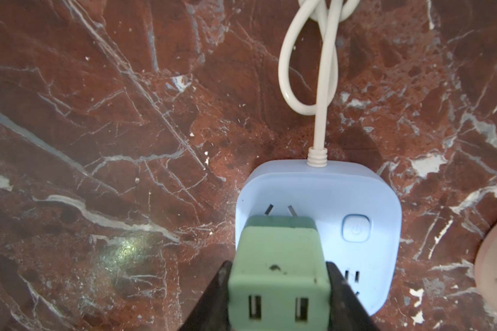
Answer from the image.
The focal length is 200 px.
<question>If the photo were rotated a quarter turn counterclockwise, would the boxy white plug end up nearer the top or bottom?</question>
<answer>Top.</answer>
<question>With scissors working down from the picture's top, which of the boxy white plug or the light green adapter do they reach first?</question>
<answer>The boxy white plug.</answer>
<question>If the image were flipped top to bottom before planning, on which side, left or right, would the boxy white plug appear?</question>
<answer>Right.</answer>
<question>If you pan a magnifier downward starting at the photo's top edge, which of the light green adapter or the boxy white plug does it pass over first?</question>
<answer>The boxy white plug.</answer>
